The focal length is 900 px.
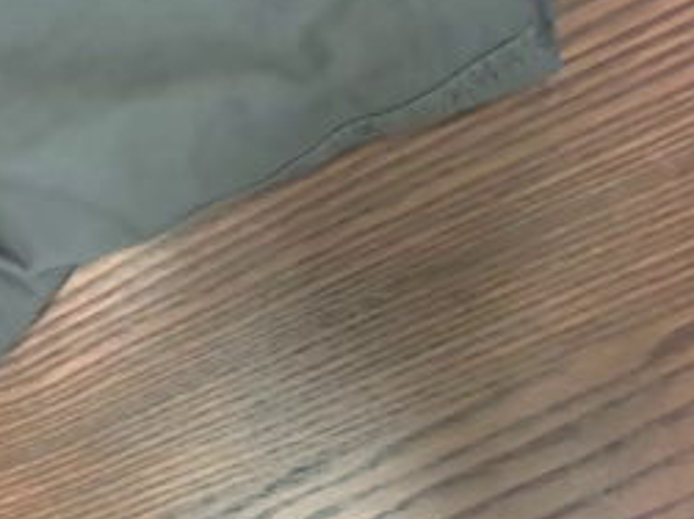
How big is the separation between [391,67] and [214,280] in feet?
0.238

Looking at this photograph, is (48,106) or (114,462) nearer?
(48,106)

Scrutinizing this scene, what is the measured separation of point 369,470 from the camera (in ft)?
0.842

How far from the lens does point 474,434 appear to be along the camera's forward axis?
256 mm

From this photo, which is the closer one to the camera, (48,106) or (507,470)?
(48,106)

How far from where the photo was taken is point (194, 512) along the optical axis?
0.257 metres

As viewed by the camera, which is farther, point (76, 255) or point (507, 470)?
point (507, 470)

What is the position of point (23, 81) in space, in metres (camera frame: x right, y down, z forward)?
(-0.086, -0.047, 0.227)

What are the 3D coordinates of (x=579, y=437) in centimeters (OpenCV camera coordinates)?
(6.1, 4.9, 25.8)

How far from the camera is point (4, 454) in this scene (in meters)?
0.250

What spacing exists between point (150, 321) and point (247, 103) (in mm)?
65

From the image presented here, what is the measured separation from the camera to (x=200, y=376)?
24.8 cm

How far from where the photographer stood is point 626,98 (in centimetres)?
23.8

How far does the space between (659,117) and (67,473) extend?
0.612ft

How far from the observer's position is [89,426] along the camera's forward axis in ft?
0.818

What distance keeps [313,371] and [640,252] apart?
0.296 ft

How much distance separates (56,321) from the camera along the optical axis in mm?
242

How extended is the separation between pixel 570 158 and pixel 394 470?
9.7 cm

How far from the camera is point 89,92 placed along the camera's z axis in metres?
0.229

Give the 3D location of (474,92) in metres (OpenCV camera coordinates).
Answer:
(0.031, -0.042, 0.235)

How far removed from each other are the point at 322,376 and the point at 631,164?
97 millimetres
